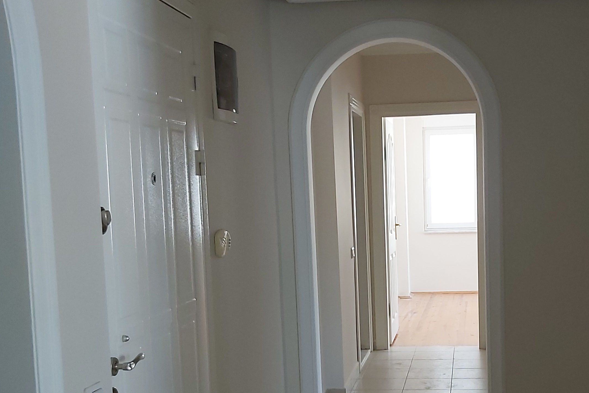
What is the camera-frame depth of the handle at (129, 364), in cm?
234.1
